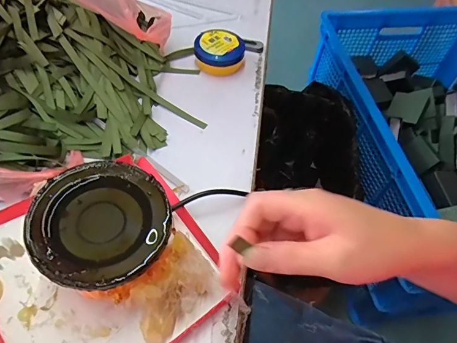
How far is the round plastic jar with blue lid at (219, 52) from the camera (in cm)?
53.7
